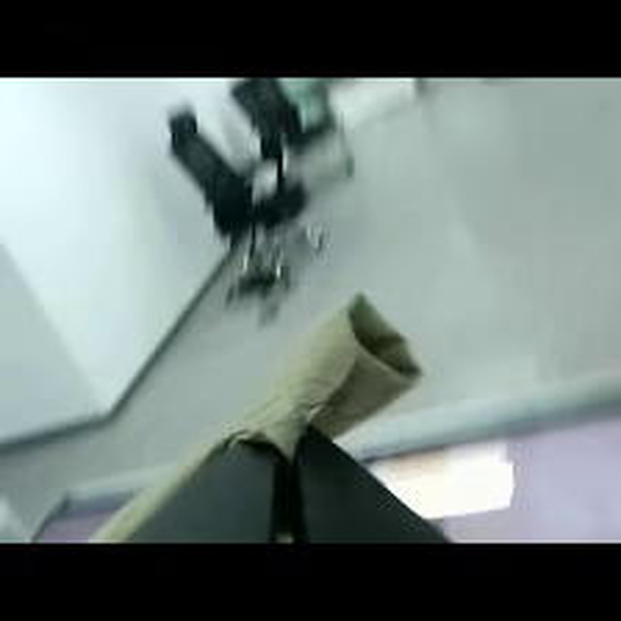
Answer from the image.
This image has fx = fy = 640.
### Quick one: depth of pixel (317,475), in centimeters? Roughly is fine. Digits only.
13

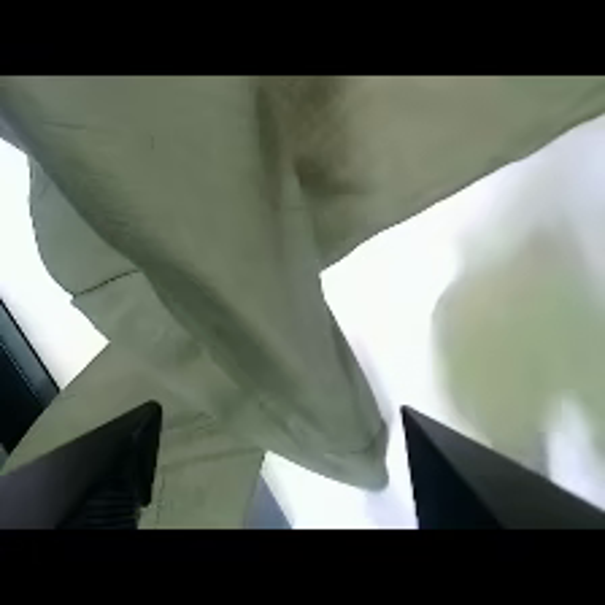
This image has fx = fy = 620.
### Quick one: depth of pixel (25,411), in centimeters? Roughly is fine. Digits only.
37

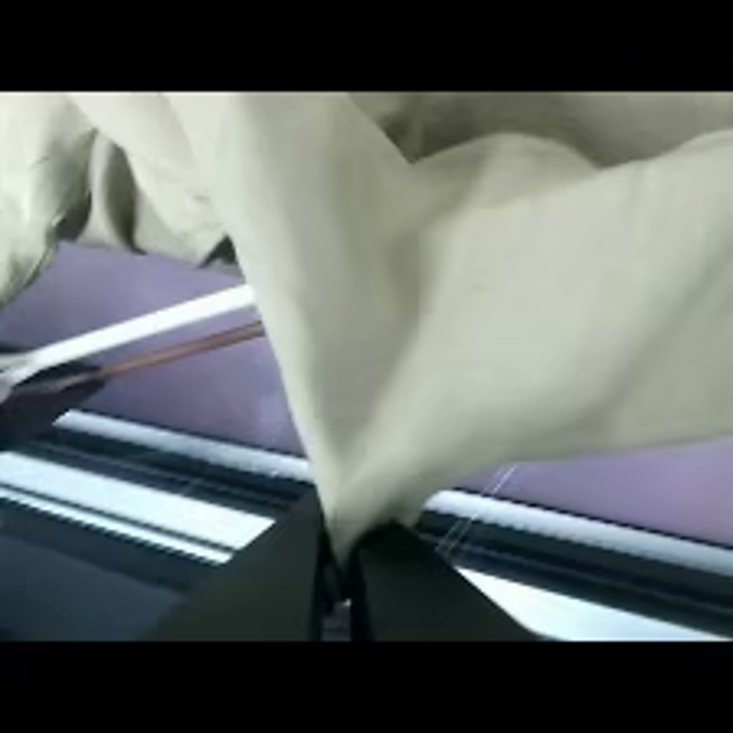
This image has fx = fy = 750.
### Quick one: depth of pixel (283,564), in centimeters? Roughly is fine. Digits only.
12

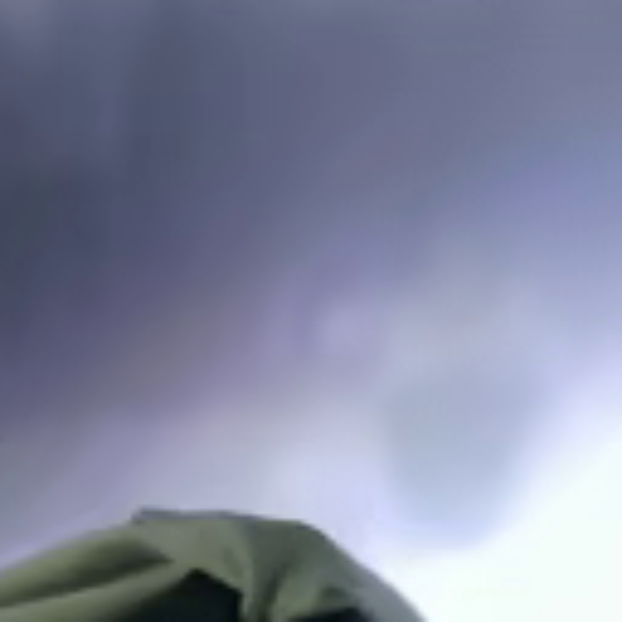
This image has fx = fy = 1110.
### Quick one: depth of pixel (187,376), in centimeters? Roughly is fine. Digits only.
43

